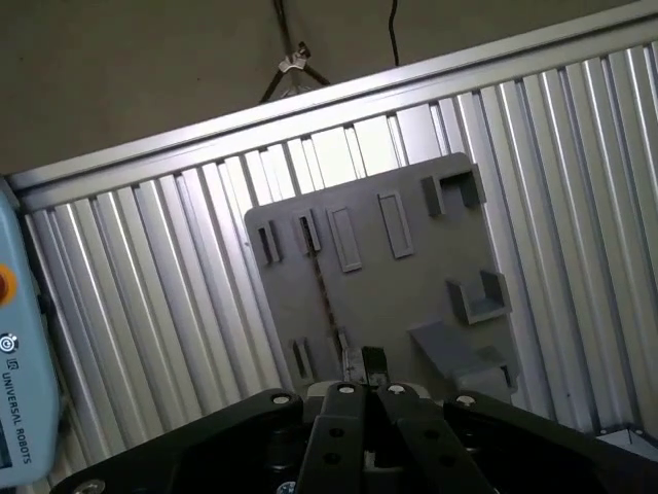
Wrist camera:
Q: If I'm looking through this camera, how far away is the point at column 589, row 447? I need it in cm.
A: Approximately 8.9 centimeters.
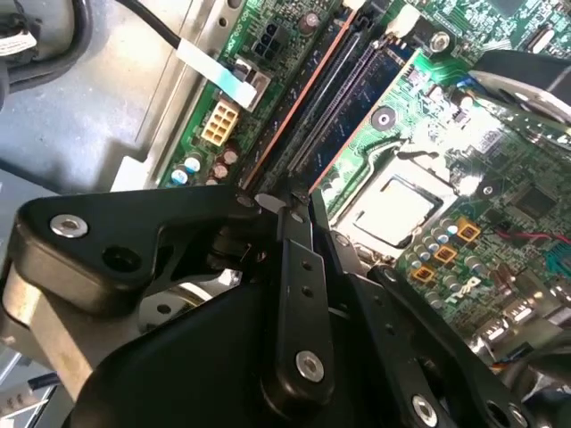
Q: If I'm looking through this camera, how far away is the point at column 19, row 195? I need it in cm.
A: Approximately 18.2 centimeters.
